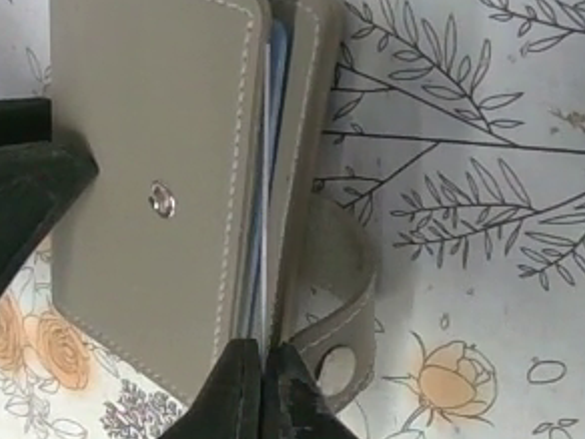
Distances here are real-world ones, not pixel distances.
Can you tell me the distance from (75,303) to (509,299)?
125 mm

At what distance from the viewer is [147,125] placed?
195 mm

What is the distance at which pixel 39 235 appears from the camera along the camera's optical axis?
0.697 ft

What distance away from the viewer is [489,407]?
0.173 meters

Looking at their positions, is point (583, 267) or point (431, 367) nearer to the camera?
point (583, 267)

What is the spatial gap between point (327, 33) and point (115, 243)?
8.3 centimetres

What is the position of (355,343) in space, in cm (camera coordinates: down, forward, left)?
(2.6, 17.7, -1.3)

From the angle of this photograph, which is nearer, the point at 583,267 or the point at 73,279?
the point at 583,267

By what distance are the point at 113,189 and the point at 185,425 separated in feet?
0.387

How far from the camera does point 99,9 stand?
197 mm

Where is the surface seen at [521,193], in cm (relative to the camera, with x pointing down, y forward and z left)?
(-0.5, 15.6, -4.1)

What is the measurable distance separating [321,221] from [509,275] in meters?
0.043

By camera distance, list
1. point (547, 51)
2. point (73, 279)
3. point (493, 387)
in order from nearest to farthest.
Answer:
point (547, 51) < point (493, 387) < point (73, 279)

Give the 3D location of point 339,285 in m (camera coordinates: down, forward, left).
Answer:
(0.014, 0.186, -0.010)

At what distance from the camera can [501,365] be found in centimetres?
16.8

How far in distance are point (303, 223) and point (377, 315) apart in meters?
0.025

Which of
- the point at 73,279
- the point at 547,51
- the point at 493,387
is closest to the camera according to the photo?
the point at 547,51

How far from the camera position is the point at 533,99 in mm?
150

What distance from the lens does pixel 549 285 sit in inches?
6.19

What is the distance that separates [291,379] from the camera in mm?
119

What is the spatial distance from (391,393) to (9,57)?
146mm

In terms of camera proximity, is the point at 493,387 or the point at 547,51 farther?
the point at 493,387

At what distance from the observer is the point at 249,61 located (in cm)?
16.8
